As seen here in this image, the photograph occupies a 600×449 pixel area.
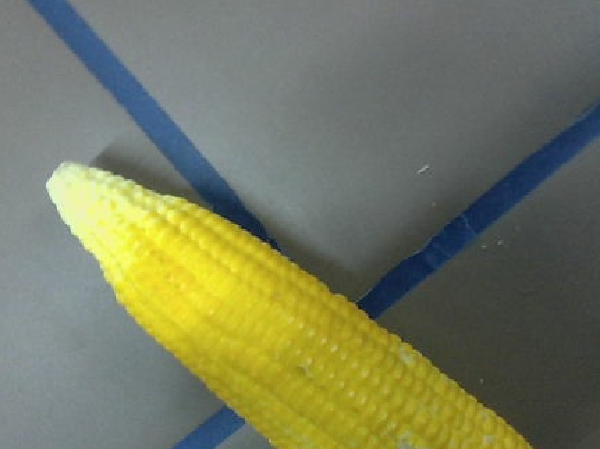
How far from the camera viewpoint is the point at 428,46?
0.216 m

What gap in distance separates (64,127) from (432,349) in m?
0.147

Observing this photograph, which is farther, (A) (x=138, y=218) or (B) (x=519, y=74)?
(B) (x=519, y=74)

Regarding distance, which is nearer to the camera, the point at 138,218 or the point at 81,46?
the point at 138,218

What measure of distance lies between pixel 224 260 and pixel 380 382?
0.057 m

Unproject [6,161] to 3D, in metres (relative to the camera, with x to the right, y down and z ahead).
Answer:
(-0.098, -0.021, 0.222)

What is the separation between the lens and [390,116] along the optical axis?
21.8 centimetres

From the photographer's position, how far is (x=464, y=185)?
0.721 ft

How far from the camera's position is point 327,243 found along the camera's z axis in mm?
222

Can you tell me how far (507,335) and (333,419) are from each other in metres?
0.080

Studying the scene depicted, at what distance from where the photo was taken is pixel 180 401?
0.228 m

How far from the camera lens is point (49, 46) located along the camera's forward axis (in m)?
0.218

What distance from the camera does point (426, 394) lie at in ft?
0.612

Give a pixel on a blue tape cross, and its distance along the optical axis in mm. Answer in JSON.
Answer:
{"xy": [476, 223], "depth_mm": 221}

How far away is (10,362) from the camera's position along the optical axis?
228 millimetres

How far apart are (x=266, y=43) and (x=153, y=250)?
8.1 centimetres

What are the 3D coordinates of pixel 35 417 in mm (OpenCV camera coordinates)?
(-94, 69, 229)

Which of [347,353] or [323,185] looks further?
[323,185]
